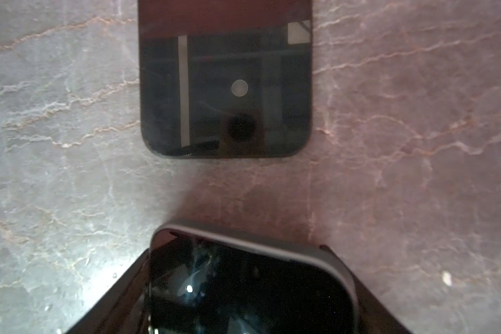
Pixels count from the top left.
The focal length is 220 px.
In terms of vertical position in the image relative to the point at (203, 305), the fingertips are further up.
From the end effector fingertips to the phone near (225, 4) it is 10 cm.
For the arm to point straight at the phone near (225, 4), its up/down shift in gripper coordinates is 9 cm up.
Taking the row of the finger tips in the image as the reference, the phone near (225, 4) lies above it.
